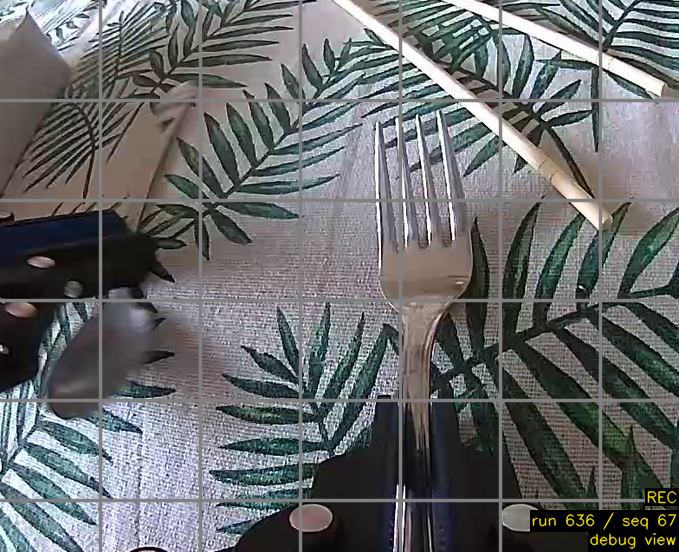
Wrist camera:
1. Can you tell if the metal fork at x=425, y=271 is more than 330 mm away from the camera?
no
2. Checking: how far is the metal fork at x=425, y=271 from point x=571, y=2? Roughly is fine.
about 145 mm
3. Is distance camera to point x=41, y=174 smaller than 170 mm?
no
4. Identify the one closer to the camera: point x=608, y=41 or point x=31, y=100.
point x=608, y=41
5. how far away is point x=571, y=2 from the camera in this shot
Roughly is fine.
about 190 mm
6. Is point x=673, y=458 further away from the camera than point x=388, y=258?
no
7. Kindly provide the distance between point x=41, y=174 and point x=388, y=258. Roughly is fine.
about 205 mm
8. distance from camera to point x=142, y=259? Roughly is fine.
about 177 mm
